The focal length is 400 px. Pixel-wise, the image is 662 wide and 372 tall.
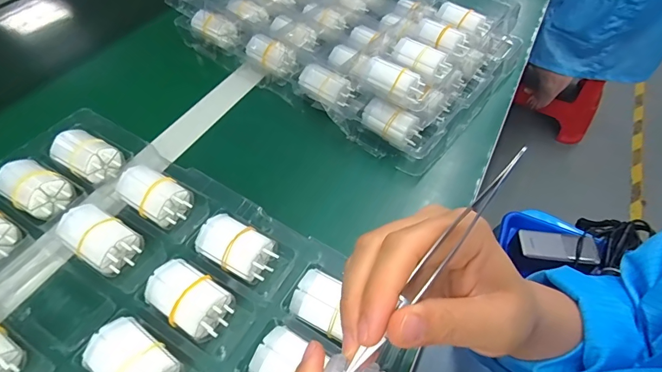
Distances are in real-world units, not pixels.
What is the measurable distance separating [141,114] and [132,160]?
1.056 m

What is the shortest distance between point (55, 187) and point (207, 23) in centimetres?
26.5

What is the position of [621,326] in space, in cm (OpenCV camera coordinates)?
(18.2, 8.7, 24.6)

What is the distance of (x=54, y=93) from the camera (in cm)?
130.2

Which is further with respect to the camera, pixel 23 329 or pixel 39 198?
pixel 39 198

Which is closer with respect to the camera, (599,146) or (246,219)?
(246,219)

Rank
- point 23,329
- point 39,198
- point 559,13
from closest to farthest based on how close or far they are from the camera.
point 23,329, point 39,198, point 559,13

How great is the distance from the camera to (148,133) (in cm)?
136.9

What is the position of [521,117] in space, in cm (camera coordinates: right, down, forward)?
(68.6, -24.8, 137.5)

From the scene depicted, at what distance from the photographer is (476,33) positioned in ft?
1.526

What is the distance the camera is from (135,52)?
1232 millimetres

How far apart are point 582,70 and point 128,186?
1309mm

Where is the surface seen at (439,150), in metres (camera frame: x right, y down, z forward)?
(0.121, -0.040, 0.431)

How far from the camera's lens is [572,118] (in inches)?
51.54

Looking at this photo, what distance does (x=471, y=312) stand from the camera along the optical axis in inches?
6.92

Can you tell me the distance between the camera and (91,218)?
0.344m

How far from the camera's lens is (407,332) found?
0.164 meters

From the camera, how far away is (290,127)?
0.451m

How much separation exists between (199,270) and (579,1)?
4.147ft

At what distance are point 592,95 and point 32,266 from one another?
1.468 m

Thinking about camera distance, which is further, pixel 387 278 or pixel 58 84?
pixel 58 84

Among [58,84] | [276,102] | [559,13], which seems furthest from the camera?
[58,84]

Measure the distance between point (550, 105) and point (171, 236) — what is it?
51.63 inches
